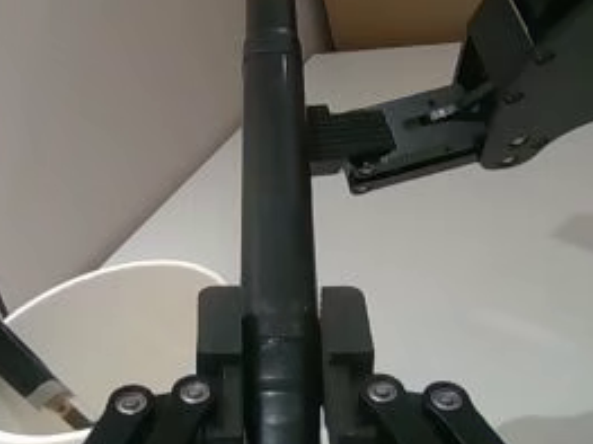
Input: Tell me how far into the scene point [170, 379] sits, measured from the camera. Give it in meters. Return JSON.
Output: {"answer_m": 0.327}
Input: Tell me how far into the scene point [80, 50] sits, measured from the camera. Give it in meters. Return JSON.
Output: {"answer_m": 0.549}
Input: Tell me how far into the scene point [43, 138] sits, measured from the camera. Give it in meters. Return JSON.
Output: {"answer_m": 0.523}
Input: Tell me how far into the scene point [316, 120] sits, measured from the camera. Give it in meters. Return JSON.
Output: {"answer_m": 0.243}
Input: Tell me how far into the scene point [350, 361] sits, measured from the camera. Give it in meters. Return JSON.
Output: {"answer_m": 0.166}
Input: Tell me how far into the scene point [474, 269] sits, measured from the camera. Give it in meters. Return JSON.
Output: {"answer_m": 0.474}
